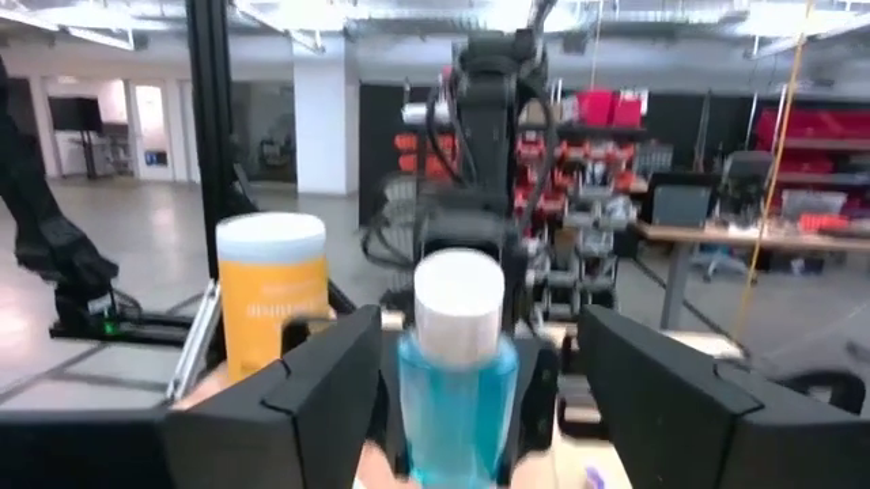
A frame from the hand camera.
xyz of the small blue bottle relative to the camera, in mm, axes x forward, y left, z up.
(106, -5, -26)
